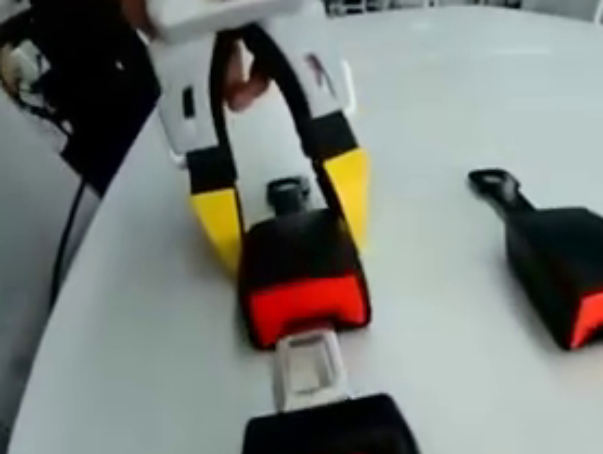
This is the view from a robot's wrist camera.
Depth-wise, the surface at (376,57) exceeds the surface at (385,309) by 51 centimetres.
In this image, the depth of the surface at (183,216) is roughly 31 centimetres.
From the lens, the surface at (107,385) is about 18 centimetres away.
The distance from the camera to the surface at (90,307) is 23 centimetres.
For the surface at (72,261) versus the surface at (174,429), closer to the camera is the surface at (174,429).
